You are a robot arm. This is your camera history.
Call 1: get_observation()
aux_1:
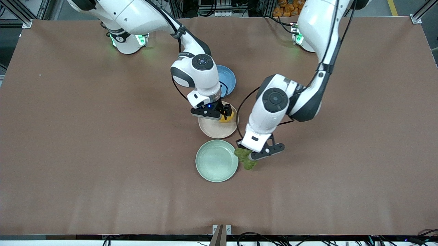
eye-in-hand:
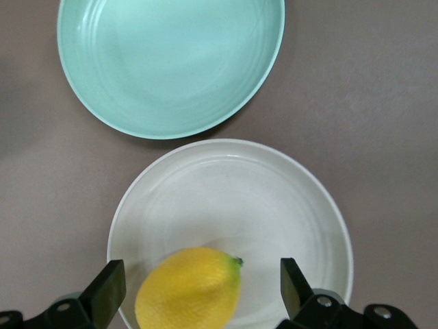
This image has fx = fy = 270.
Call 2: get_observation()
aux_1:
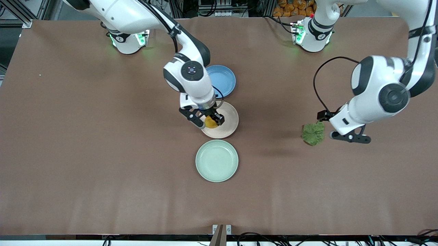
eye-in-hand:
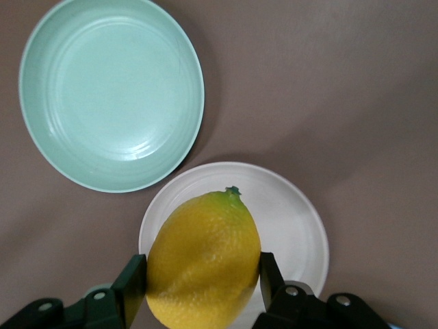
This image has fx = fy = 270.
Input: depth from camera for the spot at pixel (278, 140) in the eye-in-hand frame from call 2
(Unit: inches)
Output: 10.1
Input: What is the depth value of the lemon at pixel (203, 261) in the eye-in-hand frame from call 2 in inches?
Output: 4.9
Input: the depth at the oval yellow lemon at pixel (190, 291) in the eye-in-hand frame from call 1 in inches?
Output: 6.9
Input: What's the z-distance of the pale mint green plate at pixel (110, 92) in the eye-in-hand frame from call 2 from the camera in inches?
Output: 10.8
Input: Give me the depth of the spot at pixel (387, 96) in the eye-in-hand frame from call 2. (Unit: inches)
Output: 9.4
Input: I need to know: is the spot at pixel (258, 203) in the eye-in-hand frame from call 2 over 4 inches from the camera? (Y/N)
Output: Y
